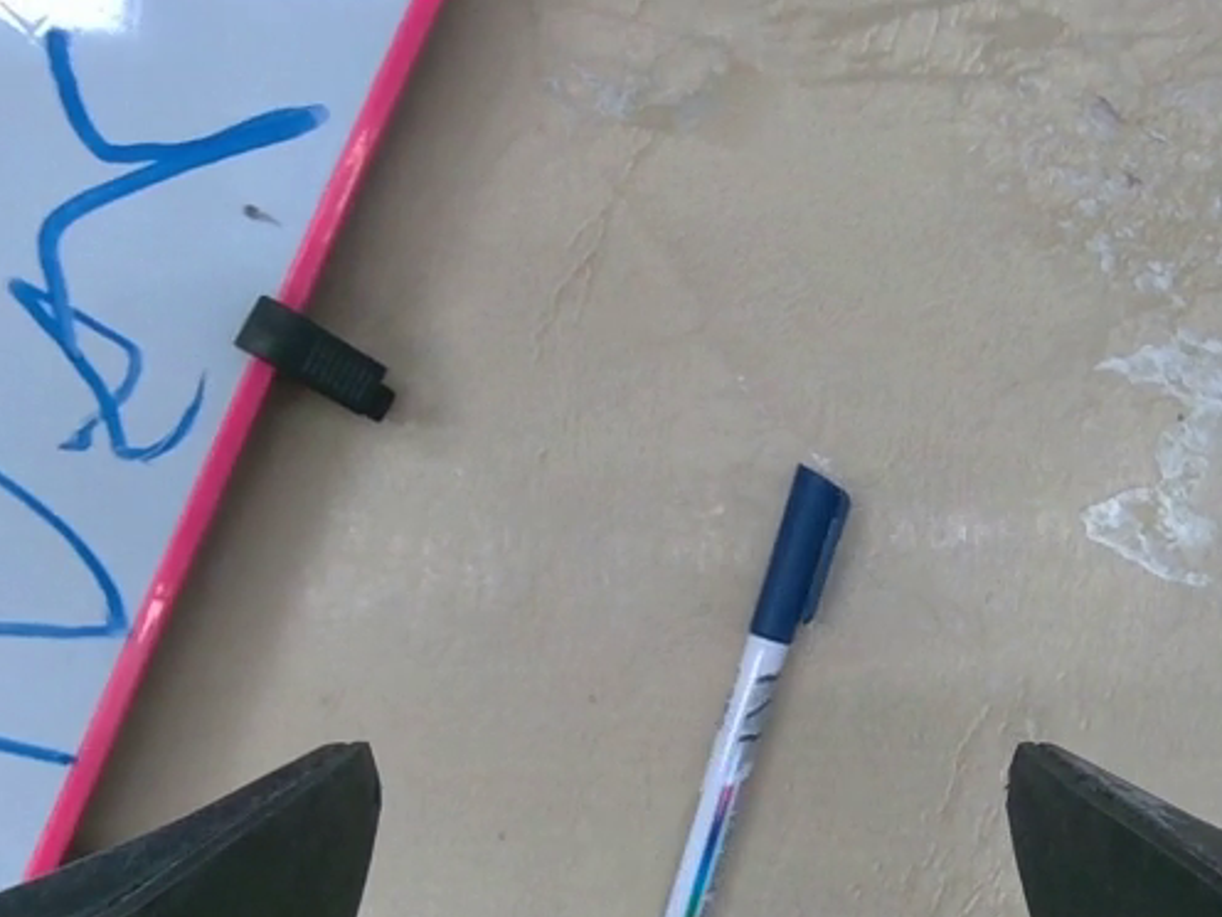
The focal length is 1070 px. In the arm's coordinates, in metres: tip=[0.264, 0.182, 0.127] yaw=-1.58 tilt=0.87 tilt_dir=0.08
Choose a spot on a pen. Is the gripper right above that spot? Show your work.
Pen: pixel (742, 748)
Going straight down, the gripper lands at: (746, 723)
Gap right in the picture ≈ -0.001 m
Gap up in the picture ≈ -0.006 m
Picture right, in the arm's axes = (cos(yaw), sin(yaw)) = (cos(-1.58), sin(-1.58)) = (-0.009, -1.000)
Picture up, in the arm's axes = (-sin(yaw), cos(yaw)) = (1.000, -0.009)
Move = gap right × picture right + gap up × picture up = -0.001 × (-0.009, -1.000) + (-0.006) × (1.000, -0.009) = (-0.006, 0.001) m
New position = tip + move = (0.264, 0.182) + (-0.006, 0.001) = (0.258, 0.183) m
Length of the move = √((-0.006)² + 0.001²) = 0.006 m
Lined up (within 0.02 m)? 0.006 < 0.02, so yes
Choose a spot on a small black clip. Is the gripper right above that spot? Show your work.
Small black clip: pixel (309, 361)
Going straight down, the gripper lands at: (746, 723)
Gap right in the picture ≈ -0.095 m
Gap up in the picture ≈ 0.082 m
Picture right, in the arm's axes = (cos(yaw), sin(yaw)) = (cos(-1.58), sin(-1.58)) = (-0.009, -1.000)
Picture up, in the arm's axes = (-sin(yaw), cos(yaw)) = (1.000, -0.009)
Move = gap right × picture right + gap up × picture up = -0.095 × (-0.009, -1.000) + 0.082 × (1.000, -0.009) = (0.083, 0.094) m
New position = tip + move = (0.264, 0.182) + (0.083, 0.094) = (0.347, 0.276) m
Length of the move = √(0.083² + 0.094²) = 0.125 m
Lined up (within 0.02 m)? 0.125 ≥ 0.02, so no
